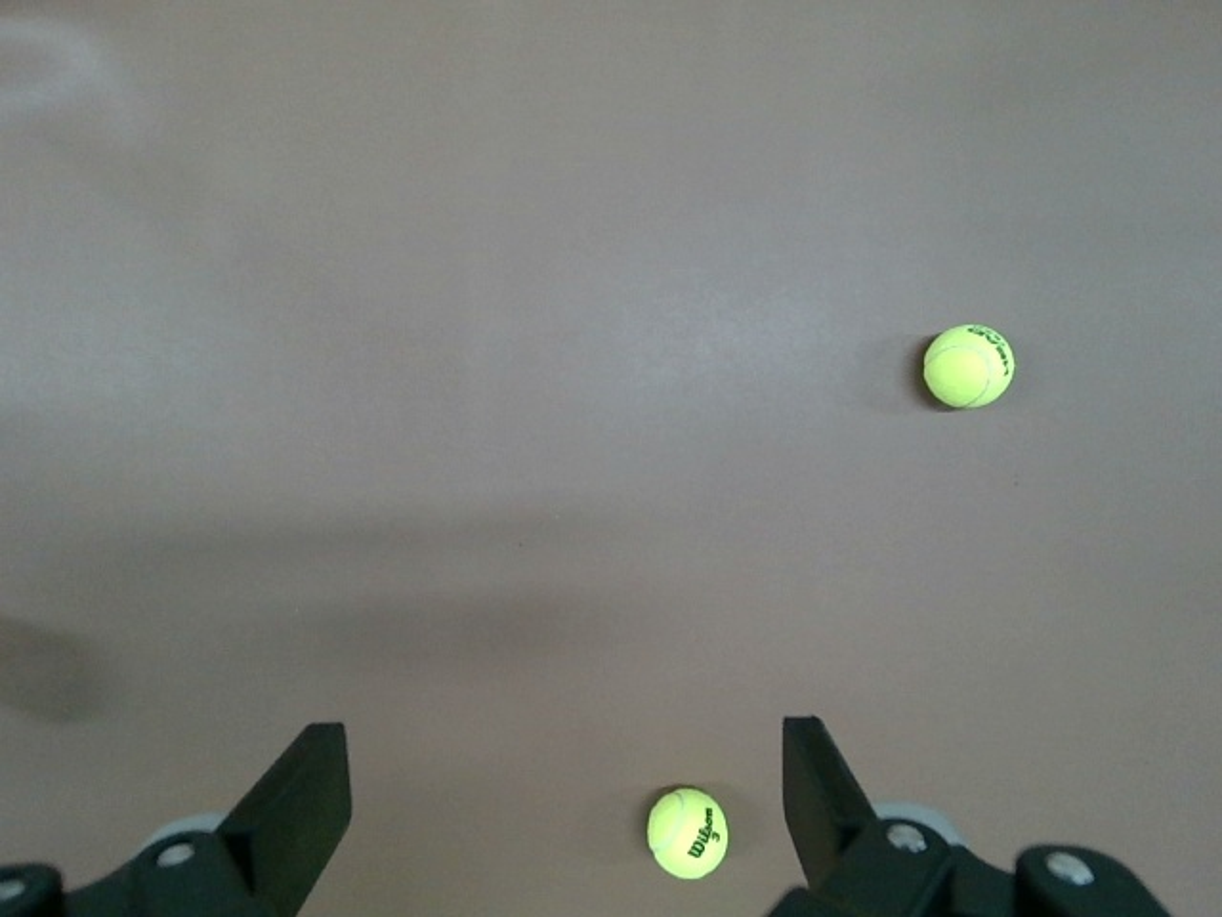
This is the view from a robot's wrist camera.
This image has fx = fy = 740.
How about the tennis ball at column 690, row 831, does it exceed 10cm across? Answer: No.
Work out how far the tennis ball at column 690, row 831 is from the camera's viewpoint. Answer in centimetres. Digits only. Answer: 60.1
